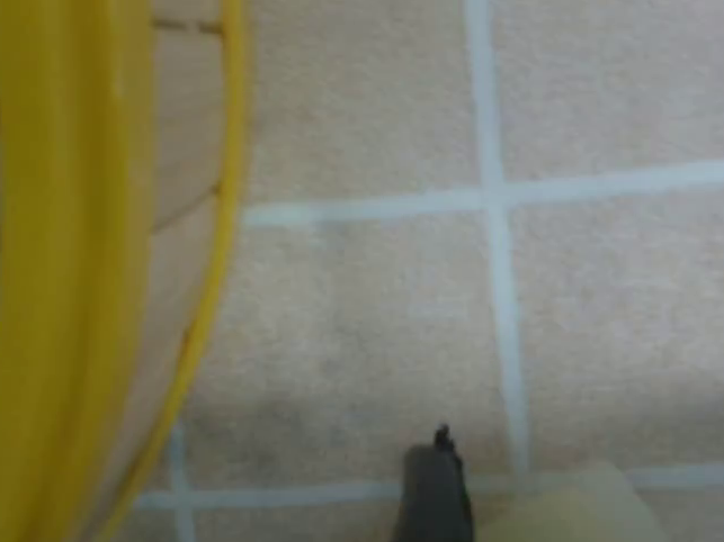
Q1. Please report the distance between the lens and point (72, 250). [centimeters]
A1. 6.9cm

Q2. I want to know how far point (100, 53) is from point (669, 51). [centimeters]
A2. 7.8cm

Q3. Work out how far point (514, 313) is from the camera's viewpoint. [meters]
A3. 0.130m

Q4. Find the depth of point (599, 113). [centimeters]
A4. 12.5cm

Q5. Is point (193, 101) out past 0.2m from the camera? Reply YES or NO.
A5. NO

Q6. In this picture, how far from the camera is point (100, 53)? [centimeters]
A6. 6.8cm

